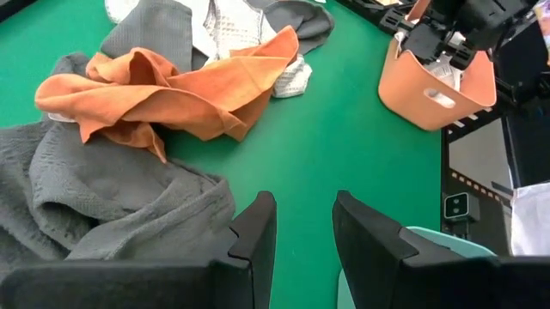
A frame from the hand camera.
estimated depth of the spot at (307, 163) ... 44.0 centimeters.
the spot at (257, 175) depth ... 40.1 centimeters.
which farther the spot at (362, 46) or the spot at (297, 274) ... The spot at (362, 46).
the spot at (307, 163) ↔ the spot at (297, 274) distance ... 16.4 centimeters.
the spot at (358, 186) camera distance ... 45.7 centimeters.
